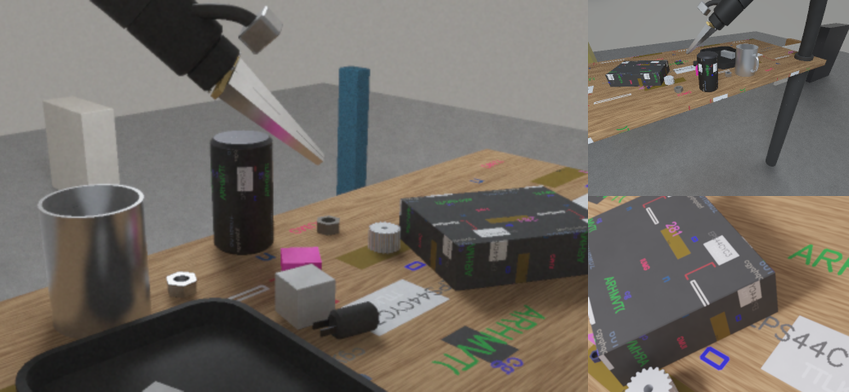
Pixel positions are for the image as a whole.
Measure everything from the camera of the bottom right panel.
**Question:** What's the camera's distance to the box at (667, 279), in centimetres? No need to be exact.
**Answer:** 26 centimetres

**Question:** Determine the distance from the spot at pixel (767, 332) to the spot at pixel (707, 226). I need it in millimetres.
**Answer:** 105 millimetres

